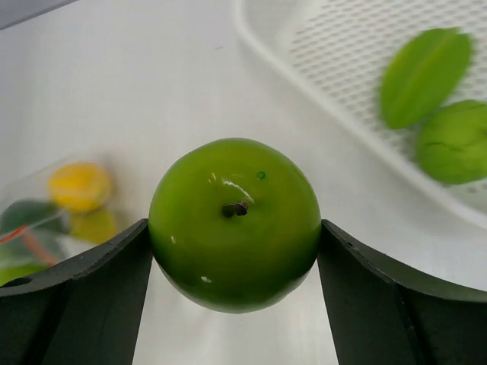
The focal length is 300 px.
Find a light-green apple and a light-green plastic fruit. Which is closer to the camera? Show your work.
Light-green apple: pixel (236, 220), depth: about 10.7 cm
Light-green plastic fruit: pixel (452, 141), depth: about 22.6 cm
Depths: 10.7 < 22.6
Answer: light-green apple
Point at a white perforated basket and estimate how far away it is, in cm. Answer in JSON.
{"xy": [332, 47], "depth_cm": 34.1}
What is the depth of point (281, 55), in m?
0.359
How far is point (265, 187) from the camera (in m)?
0.112
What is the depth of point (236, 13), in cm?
30.2
